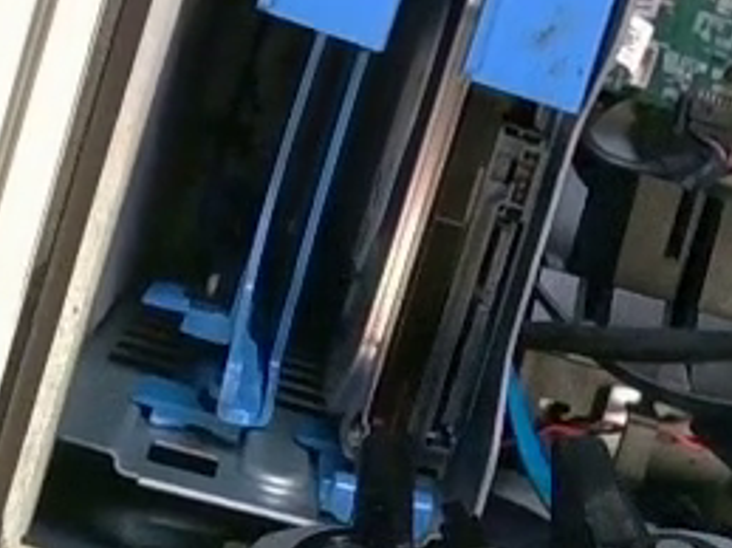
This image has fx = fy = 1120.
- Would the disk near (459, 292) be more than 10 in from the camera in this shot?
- no
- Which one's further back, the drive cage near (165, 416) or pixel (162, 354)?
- pixel (162, 354)
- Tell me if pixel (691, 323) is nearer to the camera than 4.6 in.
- no
